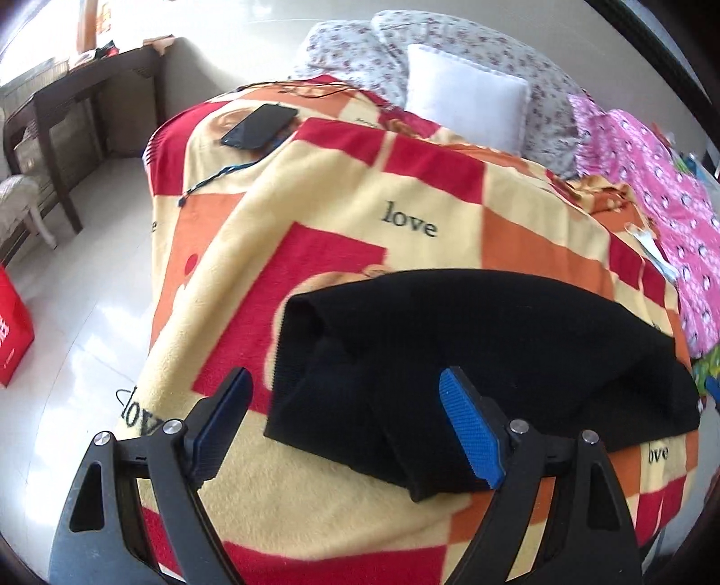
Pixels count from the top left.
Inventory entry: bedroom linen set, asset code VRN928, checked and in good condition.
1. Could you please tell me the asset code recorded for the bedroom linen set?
The asset code recorded for the bedroom linen set is VRN928.
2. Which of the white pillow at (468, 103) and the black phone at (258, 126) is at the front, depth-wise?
the black phone
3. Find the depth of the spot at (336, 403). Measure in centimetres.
roughly 13.0 cm
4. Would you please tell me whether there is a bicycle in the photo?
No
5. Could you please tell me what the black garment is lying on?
The patterned blanket on the bed
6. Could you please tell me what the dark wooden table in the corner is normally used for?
Holding things on its top
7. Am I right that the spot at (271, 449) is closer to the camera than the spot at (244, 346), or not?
yes
